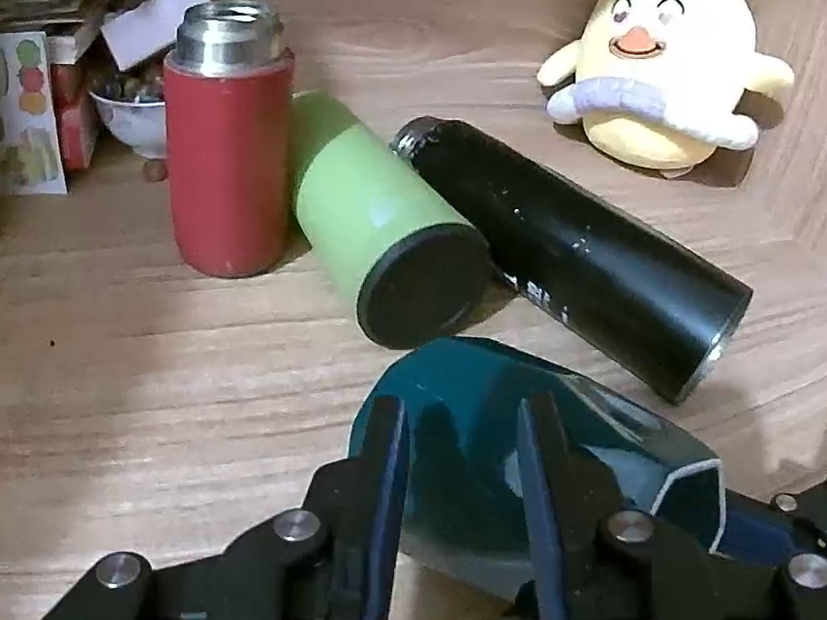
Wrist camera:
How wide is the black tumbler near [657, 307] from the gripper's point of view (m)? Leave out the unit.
0.059
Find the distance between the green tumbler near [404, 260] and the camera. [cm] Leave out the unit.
23.3
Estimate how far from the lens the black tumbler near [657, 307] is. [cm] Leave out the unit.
24.6
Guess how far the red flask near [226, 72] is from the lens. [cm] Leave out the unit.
22.3
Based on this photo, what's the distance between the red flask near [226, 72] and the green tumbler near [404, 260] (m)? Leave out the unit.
0.108
